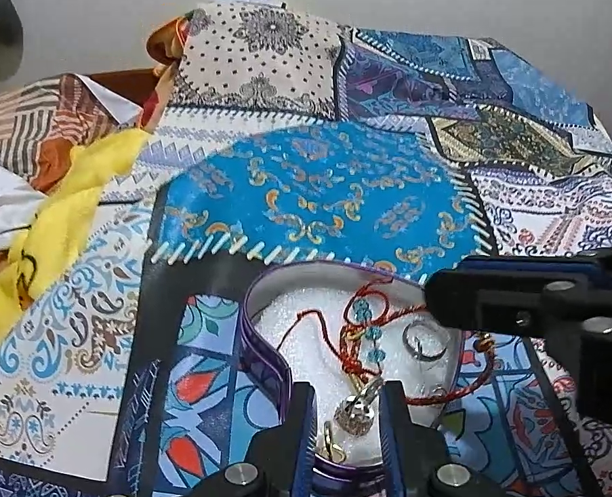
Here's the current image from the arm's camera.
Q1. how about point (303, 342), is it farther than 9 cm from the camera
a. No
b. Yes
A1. b

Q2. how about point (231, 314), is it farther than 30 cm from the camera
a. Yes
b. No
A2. b

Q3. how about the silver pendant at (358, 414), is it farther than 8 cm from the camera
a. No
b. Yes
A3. b

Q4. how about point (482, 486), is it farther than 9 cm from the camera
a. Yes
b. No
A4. b

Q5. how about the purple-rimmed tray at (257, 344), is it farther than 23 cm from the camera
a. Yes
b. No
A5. b

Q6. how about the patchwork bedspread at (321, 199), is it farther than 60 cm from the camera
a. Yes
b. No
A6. b

